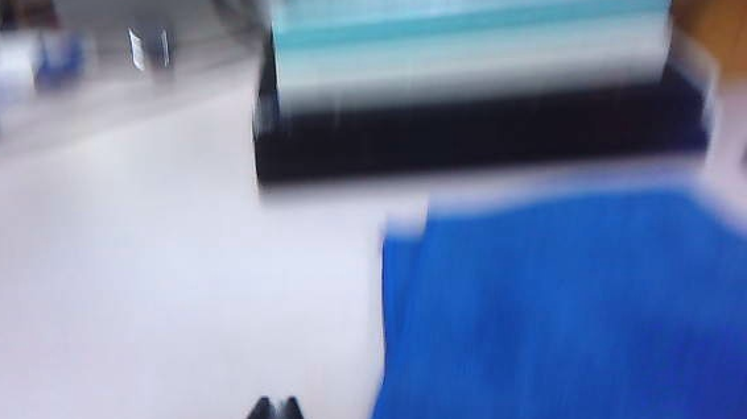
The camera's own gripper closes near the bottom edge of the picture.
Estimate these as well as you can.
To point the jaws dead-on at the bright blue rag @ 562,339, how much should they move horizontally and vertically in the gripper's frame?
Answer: 11cm right, then 12cm down
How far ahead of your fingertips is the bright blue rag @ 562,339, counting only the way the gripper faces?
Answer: 13cm
